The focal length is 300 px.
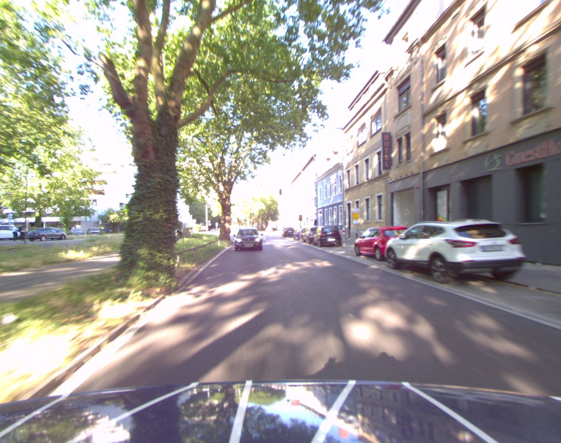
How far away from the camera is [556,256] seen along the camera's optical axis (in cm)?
1038

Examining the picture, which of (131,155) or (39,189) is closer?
(131,155)

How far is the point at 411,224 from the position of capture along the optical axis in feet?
70.8

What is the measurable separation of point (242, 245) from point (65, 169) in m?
37.3

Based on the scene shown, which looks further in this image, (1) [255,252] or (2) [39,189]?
(2) [39,189]

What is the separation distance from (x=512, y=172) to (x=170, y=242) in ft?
39.9

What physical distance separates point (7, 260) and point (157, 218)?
293 inches

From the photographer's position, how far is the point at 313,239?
27.3 metres

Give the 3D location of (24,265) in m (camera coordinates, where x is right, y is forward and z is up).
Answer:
(-8.28, 8.96, -1.42)

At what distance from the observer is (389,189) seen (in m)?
21.8

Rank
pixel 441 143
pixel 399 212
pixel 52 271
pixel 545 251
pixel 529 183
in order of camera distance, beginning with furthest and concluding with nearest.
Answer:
1. pixel 399 212
2. pixel 441 143
3. pixel 529 183
4. pixel 545 251
5. pixel 52 271

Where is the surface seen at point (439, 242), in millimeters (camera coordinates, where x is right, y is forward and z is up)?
(4084, 8458, -572)

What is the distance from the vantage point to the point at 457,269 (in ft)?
25.5

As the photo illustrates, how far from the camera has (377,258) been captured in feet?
43.9

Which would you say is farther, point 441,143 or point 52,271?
point 441,143

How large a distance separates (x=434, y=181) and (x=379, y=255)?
6.21m

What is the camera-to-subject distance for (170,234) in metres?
7.50

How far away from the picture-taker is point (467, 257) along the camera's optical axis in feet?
25.3

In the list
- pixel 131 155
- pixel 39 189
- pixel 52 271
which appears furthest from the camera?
pixel 39 189

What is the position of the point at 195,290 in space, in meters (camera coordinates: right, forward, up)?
(-2.25, 7.72, -1.81)

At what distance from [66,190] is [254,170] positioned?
31540 mm

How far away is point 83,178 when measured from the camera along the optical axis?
43526mm

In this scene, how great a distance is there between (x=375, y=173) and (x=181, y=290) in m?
20.3
